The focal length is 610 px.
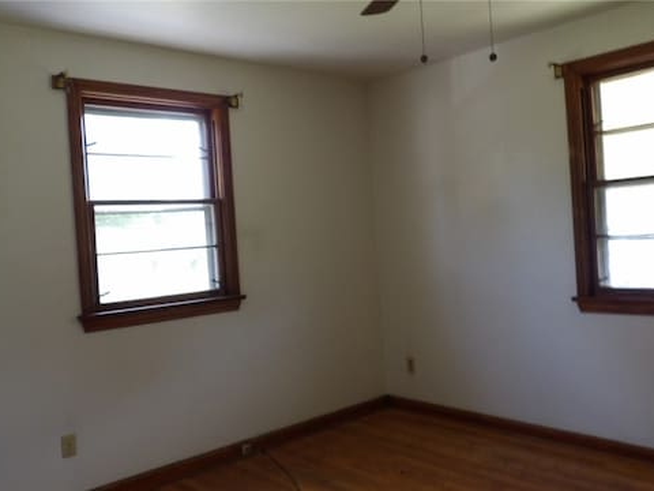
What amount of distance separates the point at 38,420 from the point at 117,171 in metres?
1.34

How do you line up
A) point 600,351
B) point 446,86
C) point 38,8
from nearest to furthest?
1. point 38,8
2. point 600,351
3. point 446,86

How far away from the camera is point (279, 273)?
404cm

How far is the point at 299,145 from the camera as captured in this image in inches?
164

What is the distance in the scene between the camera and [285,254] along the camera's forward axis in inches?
161

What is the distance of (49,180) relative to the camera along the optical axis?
10.3 ft

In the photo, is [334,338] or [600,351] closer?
[600,351]

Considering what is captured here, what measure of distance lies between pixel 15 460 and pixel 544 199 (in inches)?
123

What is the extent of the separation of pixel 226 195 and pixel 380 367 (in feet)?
6.01

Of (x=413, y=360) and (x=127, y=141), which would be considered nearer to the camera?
(x=127, y=141)

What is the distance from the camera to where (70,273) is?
3.18 meters

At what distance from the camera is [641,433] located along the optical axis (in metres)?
3.22

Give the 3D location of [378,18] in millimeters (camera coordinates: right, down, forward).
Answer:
(267, -1182, 3155)

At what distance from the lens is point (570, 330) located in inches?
137

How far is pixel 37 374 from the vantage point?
3.07m

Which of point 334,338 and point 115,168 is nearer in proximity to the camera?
point 115,168

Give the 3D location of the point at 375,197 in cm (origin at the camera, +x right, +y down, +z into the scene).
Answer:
(37, -37, 462)

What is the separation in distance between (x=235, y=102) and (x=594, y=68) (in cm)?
212

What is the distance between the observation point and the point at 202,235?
3.76m

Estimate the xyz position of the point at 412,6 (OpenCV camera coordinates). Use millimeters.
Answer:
(426, -1194, 3016)

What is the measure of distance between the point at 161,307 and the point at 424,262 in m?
1.85

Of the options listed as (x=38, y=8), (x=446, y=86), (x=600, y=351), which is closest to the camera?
(x=38, y=8)

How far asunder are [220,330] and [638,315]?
2.39 metres
